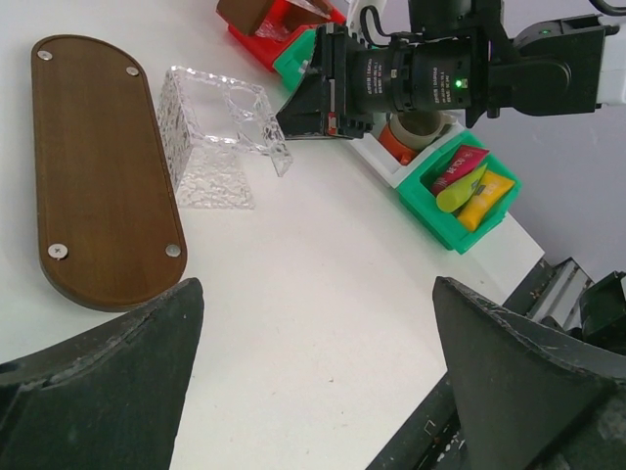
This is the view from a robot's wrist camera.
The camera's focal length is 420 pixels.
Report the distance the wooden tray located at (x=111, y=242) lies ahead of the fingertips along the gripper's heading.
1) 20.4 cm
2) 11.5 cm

2

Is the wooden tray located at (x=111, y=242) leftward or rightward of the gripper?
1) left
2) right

1

